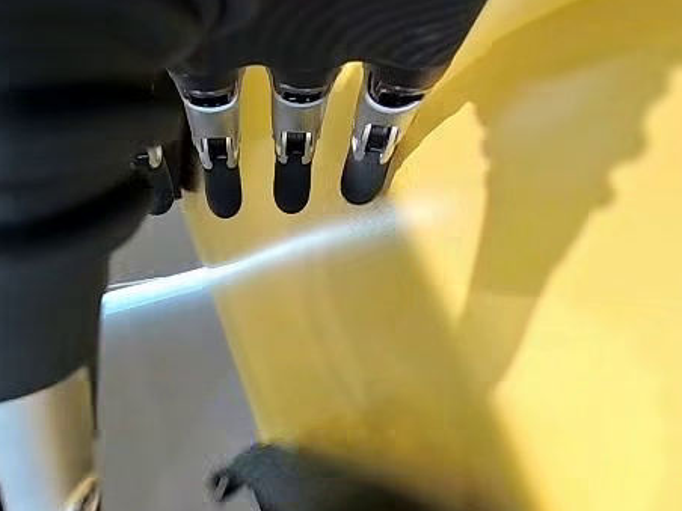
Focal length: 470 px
Input: How far off is point (463, 223) from whoever took this picture?
Output: 18.7 cm
Input: How far from the camera would you say point (403, 481) is?
Output: 23.4 cm
Input: Tell me how much more distant point (629, 237) is than point (71, 327).
Output: 9.0 cm
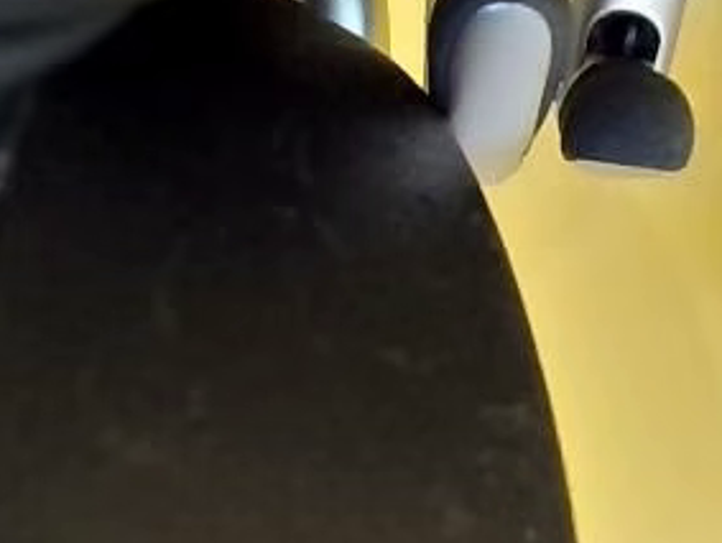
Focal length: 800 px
Input: How far off is point (656, 14) from whoever took this picture?
Output: 11.0 cm
Input: How far from the camera would you say point (424, 358) is?
Output: 6.3 cm
